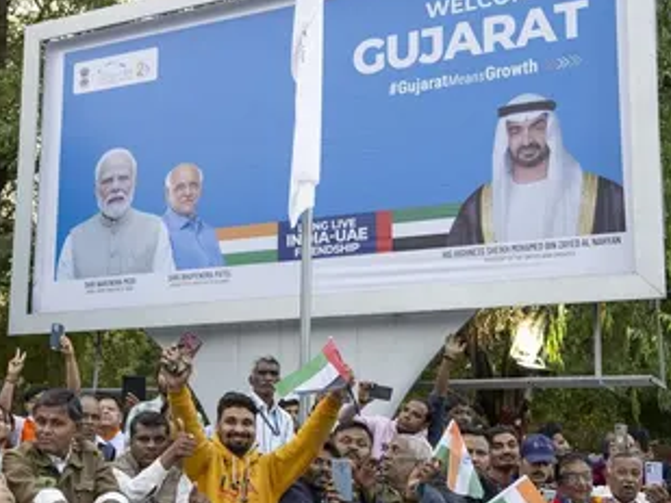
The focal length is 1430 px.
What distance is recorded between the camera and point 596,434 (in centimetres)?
2209

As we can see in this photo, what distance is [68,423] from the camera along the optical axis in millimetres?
5899

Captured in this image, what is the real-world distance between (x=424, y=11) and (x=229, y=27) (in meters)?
2.30

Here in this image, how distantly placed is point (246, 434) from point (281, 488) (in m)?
0.31

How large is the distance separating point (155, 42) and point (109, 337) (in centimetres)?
658

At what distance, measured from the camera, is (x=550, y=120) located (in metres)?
12.8

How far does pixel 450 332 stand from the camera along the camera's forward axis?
13033mm

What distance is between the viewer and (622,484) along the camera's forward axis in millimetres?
8402

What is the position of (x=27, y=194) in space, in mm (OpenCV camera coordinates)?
(-3604, -677, 16428)

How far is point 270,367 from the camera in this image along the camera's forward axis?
9.87 m

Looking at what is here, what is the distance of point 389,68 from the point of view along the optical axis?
13.8m

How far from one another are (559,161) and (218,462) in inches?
277

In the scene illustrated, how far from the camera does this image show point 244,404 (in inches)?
250

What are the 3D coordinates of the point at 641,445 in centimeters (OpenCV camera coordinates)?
(258, 166, 1251)

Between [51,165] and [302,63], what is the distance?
639cm

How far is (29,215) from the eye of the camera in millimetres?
16256

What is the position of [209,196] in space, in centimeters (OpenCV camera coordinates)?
(-130, -57, 1463)

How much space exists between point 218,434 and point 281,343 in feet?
25.4
